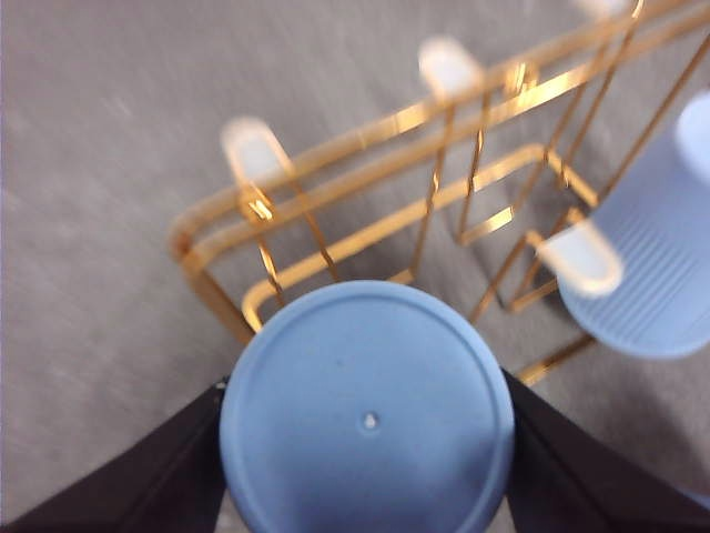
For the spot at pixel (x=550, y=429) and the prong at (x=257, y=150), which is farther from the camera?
the prong at (x=257, y=150)
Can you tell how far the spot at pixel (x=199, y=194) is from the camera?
around 350 millimeters
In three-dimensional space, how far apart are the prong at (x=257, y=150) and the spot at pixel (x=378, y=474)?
around 122 millimeters
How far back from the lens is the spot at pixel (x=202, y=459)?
around 97 millimeters
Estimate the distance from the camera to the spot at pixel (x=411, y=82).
around 389 millimeters
